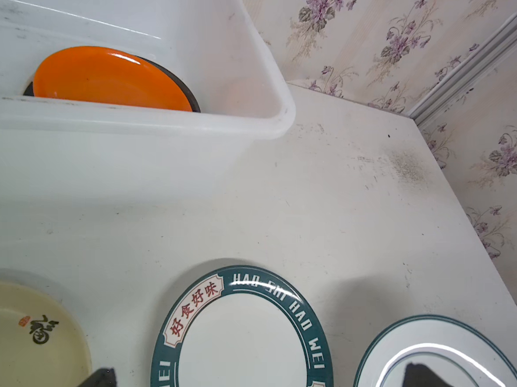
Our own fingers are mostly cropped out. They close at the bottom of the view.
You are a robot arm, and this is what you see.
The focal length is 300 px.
Compute the x-y correction (end-effector frame, no approach) needed to point the gripper at the orange plate at 88,73.
The move is 187 mm to the left and 72 mm up.
Need the left-right offset of the cream plate at 436,341 wrt the fingertips.
Probably 178 mm to the right.
By how much should the gripper move forward to bring its tips level with the orange plate at 88,73?
Around 284 mm to go.
How far is it, along the gripper's heading, from the fingertips to the cream plate at 436,341?
That'd be 152 mm.
